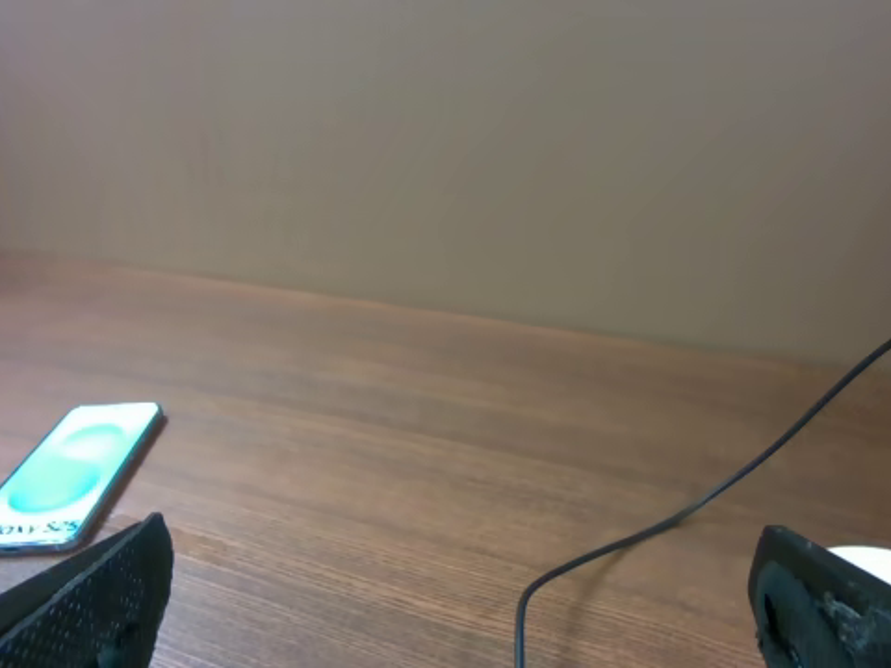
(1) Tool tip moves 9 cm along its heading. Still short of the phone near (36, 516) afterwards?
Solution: Yes.
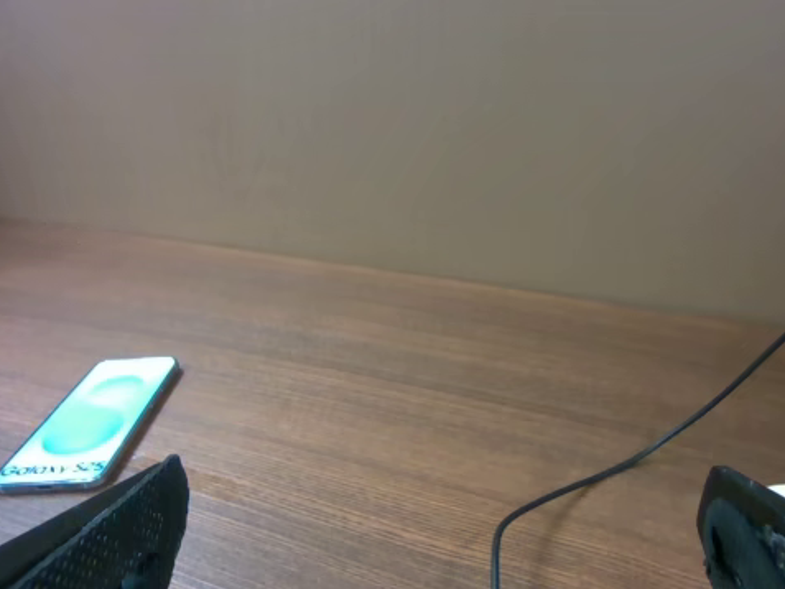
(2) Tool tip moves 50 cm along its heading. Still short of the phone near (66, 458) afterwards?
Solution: No.
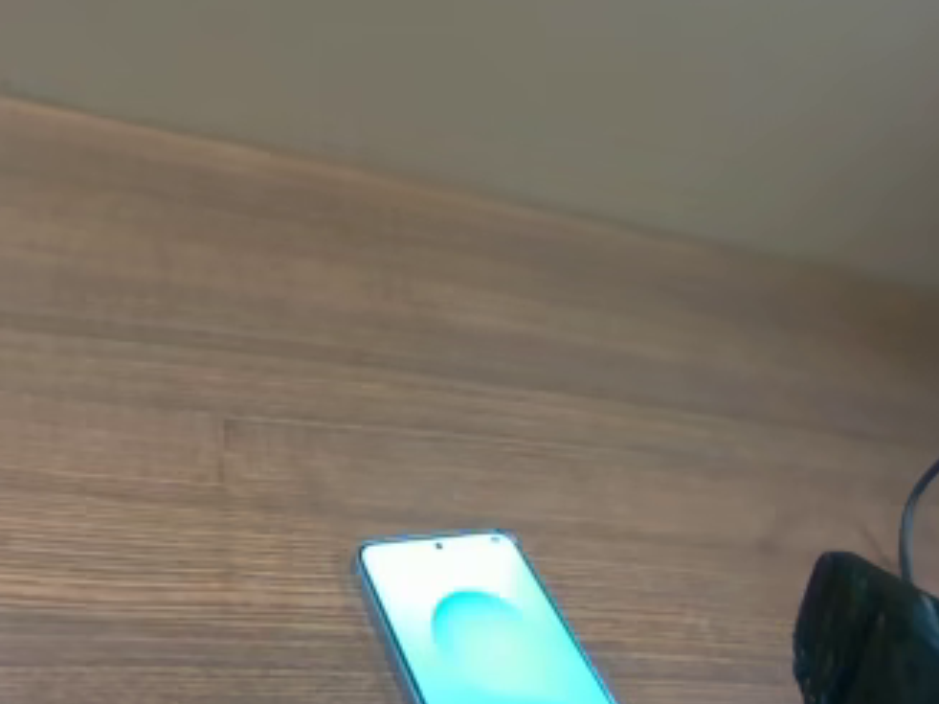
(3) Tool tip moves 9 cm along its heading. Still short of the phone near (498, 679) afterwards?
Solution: Yes.
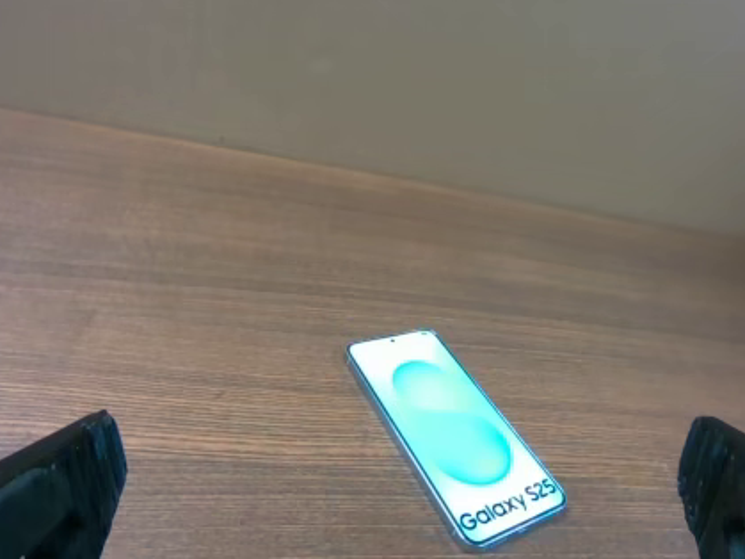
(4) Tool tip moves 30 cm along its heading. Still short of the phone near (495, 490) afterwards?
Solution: No.
